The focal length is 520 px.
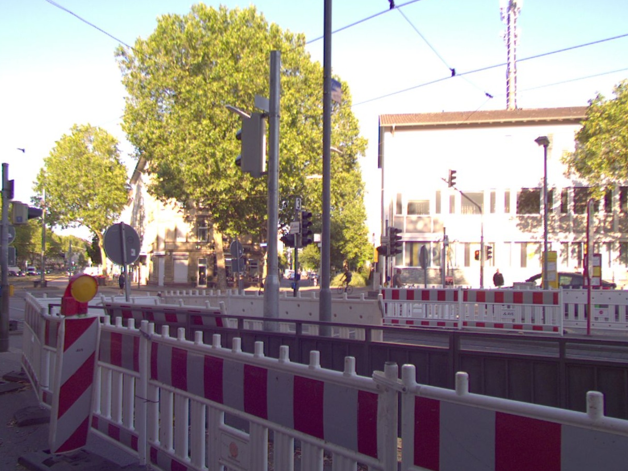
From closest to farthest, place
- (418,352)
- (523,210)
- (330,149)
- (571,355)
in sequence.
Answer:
(330,149) → (418,352) → (571,355) → (523,210)

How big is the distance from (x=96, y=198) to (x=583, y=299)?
5363cm

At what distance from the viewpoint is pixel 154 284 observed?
5350 cm

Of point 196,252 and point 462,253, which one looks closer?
point 462,253

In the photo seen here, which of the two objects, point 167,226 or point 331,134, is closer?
point 331,134

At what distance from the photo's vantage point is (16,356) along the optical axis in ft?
27.8

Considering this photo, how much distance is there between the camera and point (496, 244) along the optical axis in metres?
38.3

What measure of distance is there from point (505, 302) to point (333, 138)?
842 cm

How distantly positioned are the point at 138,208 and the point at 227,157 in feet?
142

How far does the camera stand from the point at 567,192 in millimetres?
37938

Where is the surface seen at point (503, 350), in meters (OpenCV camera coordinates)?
(3.98, 2.37, 11.25)

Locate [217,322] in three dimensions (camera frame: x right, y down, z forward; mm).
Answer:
(-1007, 873, 5284)

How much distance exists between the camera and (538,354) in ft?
35.6

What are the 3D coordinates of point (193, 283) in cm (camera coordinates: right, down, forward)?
(-1247, 480, 5255)

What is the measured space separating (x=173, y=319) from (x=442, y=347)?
22.2 feet

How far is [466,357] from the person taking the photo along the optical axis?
9.50 m

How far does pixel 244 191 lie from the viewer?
35235 millimetres

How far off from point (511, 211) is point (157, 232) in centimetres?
3412

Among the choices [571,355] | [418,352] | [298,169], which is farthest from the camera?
[298,169]

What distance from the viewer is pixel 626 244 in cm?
3773

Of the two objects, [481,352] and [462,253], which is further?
[462,253]

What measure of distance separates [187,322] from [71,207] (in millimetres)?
62038

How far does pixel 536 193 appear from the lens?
42021mm
